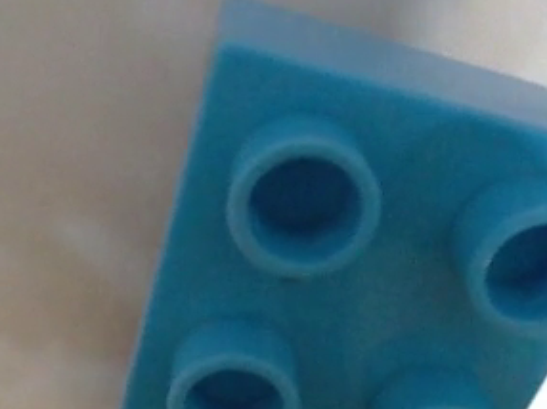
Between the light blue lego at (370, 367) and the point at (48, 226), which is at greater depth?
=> the point at (48, 226)
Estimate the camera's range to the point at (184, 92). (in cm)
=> 7.9 centimetres
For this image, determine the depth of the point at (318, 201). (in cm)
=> 5.5 centimetres
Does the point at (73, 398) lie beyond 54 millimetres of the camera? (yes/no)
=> yes
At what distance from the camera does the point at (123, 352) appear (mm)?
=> 91 millimetres
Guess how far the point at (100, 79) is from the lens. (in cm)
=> 7.8 centimetres
